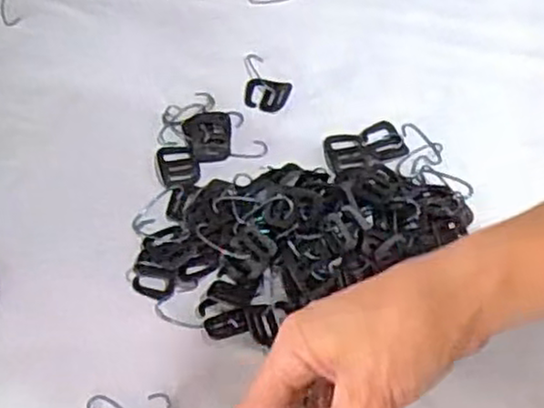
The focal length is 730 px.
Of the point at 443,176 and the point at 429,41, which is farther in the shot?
the point at 429,41

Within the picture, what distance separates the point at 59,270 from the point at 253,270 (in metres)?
0.117

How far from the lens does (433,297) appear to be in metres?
0.277

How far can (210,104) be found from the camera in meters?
0.504

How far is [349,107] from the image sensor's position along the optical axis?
50.9 cm

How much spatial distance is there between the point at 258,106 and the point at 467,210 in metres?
0.158

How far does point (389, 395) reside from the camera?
283 millimetres

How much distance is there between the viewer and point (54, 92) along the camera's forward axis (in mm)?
502

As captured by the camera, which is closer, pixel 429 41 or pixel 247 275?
pixel 247 275

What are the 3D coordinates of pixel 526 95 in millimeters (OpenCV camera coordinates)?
(183, -79, 527)

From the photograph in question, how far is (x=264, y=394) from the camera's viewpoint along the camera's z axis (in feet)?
1.018

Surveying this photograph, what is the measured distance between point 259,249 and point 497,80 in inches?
9.07

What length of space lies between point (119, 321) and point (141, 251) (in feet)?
0.143

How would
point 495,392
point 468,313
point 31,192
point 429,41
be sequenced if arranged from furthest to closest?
point 429,41, point 31,192, point 495,392, point 468,313

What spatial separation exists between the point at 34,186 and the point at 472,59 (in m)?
0.326

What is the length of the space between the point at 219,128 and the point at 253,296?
123mm

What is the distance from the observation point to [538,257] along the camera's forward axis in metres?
0.273

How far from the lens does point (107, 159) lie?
0.477 metres

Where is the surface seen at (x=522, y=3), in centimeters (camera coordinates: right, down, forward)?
(19.9, -15.9, 57.8)

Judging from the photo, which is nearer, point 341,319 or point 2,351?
point 341,319

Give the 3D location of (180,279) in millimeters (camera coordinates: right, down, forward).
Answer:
(-54, 45, 434)

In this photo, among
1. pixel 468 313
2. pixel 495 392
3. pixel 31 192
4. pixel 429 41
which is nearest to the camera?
pixel 468 313

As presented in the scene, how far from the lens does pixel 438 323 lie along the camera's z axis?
27.7 cm
